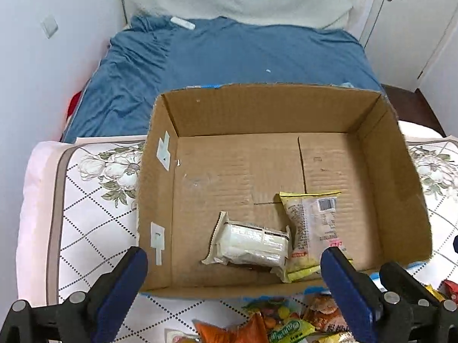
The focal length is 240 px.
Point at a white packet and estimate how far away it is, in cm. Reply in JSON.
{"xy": [250, 246], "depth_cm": 28.2}
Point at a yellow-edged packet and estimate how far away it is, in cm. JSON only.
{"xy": [312, 228], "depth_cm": 28.3}
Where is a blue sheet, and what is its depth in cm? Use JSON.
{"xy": [231, 56], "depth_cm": 102.3}
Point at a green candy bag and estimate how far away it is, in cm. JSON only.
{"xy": [280, 323], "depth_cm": 25.5}
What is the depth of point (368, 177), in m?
0.339
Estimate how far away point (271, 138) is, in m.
0.377
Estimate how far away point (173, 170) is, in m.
0.348
